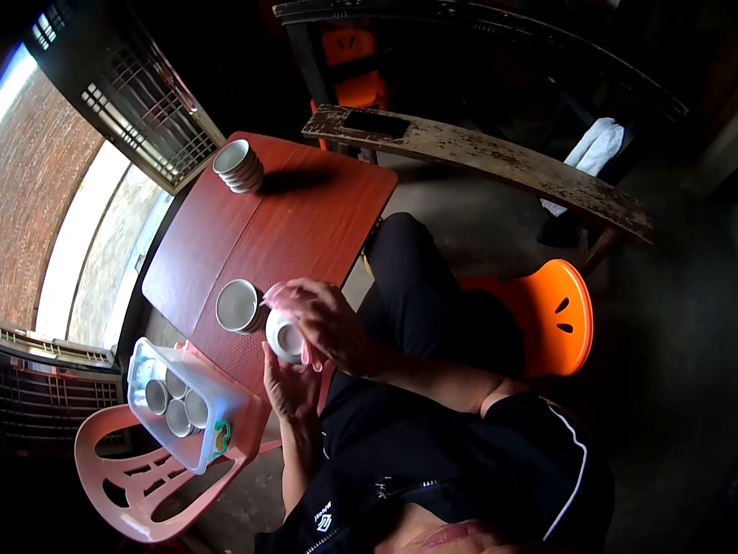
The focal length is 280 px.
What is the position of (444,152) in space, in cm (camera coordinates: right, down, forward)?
(18.9, -32.0, 65.9)

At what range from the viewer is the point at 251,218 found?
0.652 m

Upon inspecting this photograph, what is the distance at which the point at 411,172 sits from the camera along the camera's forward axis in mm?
1272

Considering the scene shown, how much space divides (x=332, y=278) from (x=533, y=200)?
3.320ft

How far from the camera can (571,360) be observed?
1.663 feet

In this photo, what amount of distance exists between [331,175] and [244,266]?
29.7 cm

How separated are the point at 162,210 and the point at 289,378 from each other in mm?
1547

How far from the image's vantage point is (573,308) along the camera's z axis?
1.747ft

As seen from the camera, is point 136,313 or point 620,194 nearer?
point 620,194

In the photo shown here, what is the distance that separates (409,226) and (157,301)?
0.711 m

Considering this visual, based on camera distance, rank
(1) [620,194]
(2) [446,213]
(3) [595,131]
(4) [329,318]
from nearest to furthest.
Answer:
(4) [329,318] < (3) [595,131] < (1) [620,194] < (2) [446,213]

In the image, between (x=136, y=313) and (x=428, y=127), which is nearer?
(x=428, y=127)

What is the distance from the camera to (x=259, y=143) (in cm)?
71.4

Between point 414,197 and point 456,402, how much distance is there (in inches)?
40.57

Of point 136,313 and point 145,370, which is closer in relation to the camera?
point 145,370

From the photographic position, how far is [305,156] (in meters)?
0.682

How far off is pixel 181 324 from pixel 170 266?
0.584ft

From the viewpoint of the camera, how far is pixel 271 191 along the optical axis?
2.176 ft

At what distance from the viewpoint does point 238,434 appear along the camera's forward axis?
60.7cm

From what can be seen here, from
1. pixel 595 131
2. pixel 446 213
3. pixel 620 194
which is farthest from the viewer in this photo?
pixel 446 213

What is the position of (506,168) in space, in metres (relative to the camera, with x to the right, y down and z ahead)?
(0.344, -0.276, 0.620)

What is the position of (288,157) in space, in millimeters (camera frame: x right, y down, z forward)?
(-216, -312, 682)

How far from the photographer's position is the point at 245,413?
2.024ft
